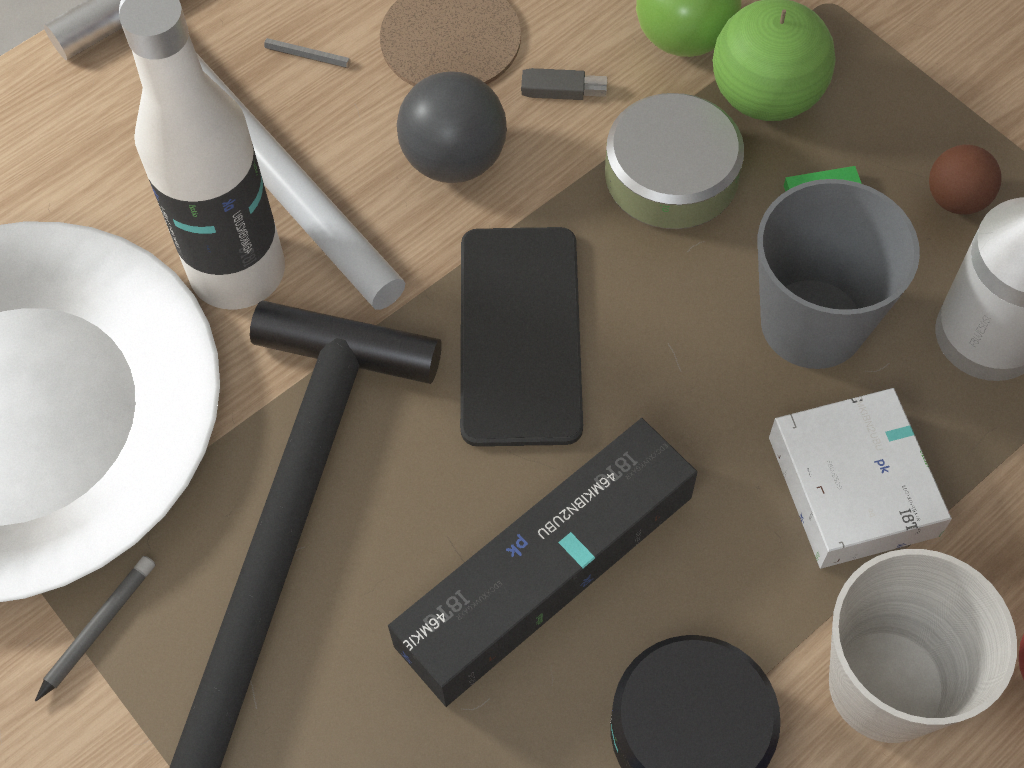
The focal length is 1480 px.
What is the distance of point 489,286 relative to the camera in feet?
2.95

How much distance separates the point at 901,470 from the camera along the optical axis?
817 mm

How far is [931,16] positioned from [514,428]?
1.382 ft

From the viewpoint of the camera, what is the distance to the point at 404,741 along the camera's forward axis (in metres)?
0.78

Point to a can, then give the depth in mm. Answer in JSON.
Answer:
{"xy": [673, 160], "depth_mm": 908}

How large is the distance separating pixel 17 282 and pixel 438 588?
33.8 centimetres

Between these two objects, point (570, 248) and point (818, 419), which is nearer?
point (818, 419)

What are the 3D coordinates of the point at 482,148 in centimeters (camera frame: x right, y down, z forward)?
(-1.8, -14.3, 90.1)

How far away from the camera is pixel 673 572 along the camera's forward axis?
0.82 meters

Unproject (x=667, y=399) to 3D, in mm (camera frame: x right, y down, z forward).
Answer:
(91, 9, 871)

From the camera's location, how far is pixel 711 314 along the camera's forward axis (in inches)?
35.31

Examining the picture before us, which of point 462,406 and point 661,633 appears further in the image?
point 462,406

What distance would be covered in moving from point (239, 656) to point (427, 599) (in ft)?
0.34

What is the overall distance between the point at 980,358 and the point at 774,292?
137mm

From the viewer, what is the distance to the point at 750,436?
859 mm

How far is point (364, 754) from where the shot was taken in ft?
2.55

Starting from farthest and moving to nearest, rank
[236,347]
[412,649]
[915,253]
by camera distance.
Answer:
[236,347]
[915,253]
[412,649]

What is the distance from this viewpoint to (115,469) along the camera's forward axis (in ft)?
2.79

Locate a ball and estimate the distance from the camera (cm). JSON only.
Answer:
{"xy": [451, 127], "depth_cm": 89.1}
